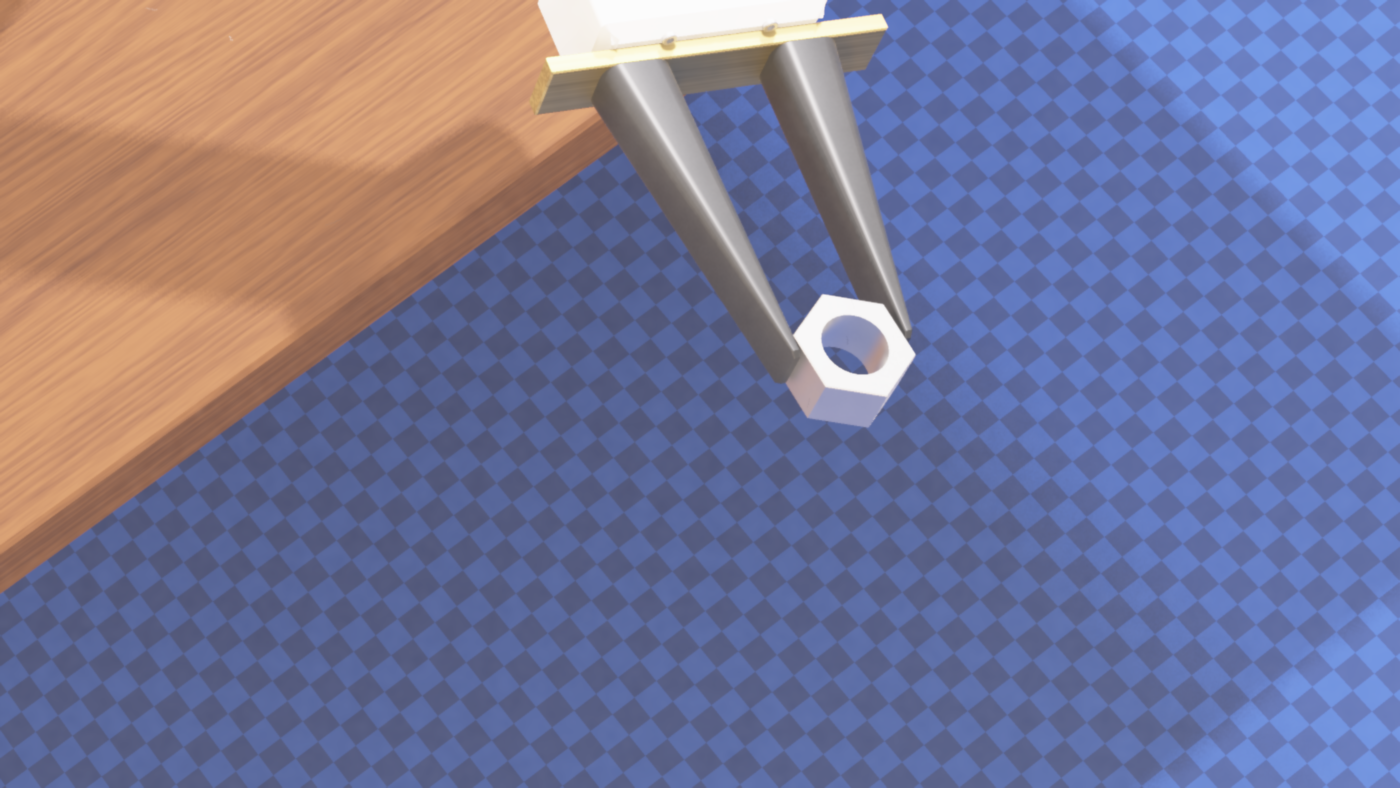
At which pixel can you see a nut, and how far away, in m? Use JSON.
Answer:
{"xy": [860, 338], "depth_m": 0.967}

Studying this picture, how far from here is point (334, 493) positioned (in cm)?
187.9

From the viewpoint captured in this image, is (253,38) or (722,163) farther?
(722,163)

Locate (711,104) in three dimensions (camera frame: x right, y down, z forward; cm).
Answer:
(0.7, -17.0, 195.0)

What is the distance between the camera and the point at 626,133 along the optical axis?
0.983 meters

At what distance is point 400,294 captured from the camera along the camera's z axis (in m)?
1.234

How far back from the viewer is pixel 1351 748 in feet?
5.769

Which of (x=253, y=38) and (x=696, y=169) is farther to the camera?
(x=253, y=38)

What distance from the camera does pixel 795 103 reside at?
1000 mm

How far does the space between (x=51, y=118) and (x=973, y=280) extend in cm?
75.0

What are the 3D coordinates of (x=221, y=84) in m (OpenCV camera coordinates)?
(-0.180, -0.116, 1.252)

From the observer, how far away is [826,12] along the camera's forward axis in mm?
1966

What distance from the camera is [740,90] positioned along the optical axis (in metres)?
1.952

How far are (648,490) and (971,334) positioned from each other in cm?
20.2

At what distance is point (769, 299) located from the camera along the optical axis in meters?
0.953

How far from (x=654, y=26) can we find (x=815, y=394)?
0.411 feet

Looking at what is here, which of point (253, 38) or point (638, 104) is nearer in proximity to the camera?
point (638, 104)

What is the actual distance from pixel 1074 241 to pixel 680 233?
941mm
